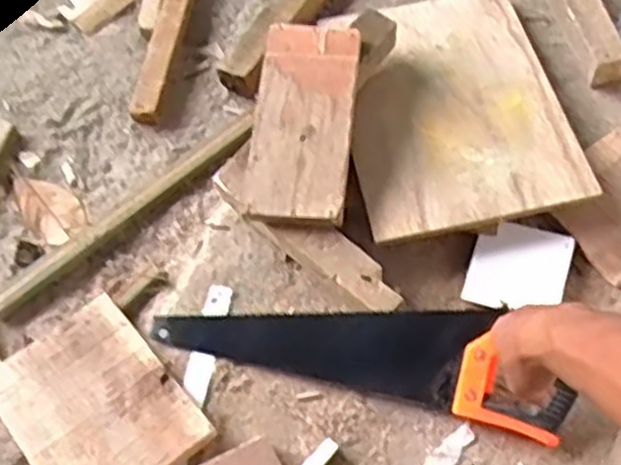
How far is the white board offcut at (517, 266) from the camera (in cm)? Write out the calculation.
Endpoints: (468, 266), (571, 266)
Actual size ≈ 10.5 cm
Size in the image = 571 − 468 = 103 px
Focal length ≈ 780 px
Depth = focal length × actual size / size in the image = 780 × 10.5 / 103 = 79.5 cm
